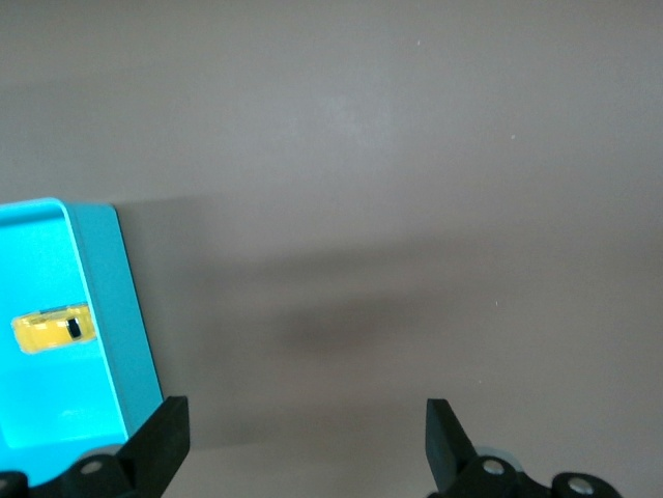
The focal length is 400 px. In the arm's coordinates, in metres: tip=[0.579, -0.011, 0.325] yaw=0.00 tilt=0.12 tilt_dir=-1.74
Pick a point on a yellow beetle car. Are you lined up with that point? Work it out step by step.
Yellow beetle car: at (58, 327)
Spot straight below the gripper: (331, 249)
Offset right in the picture ~ -0.308 m
Offset up in the picture ~ -0.073 m
Picture right, in the arm's axes = (cos(yaw), sin(yaw)) = (cos(0.00), sin(0.00)) = (1.000, 0.000)
Picture up, in the arm's axes = (-sin(yaw), cos(yaw)) = (0.000, 1.000)
Move = offset right * picture right + offset up * picture up = -0.308 * (1.000, 0.000) + (-0.073) * (0.000, 1.000) = (-0.308, -0.073) m
Target = tip + move = (0.579, -0.011) + (-0.308, -0.073) = (0.271, -0.084) m
Distance to move = sqrt((-0.308)**2 + (-0.073)**2) = 0.317 m
Lined up (within 0.02 m)? 0.317 >= 0.02, so no
